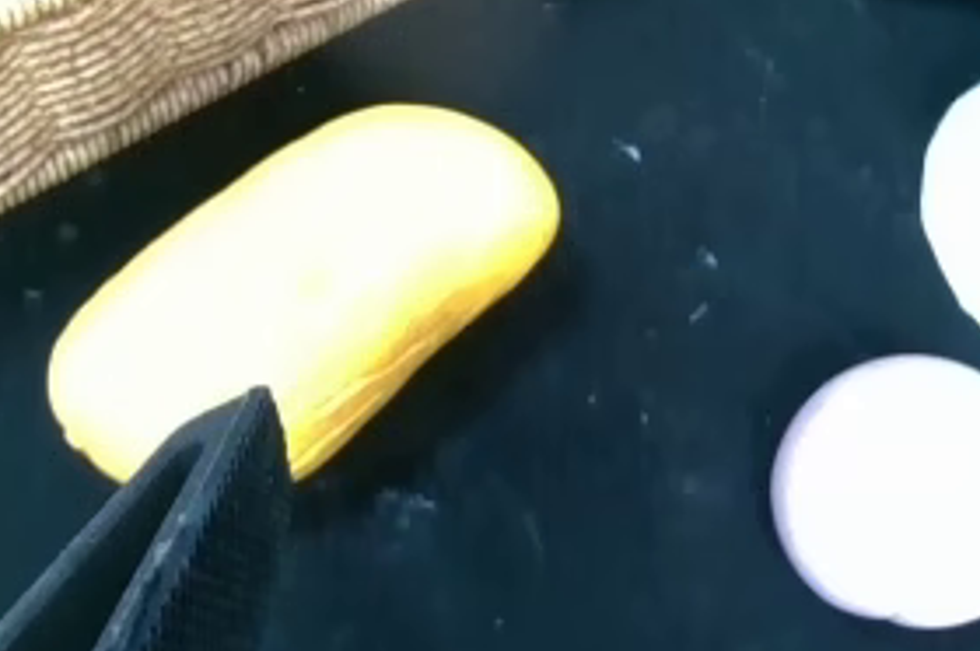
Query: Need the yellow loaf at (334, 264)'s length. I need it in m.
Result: 0.112 m
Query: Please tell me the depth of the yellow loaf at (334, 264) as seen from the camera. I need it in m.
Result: 0.237 m
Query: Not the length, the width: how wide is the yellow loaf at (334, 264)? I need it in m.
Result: 0.056 m
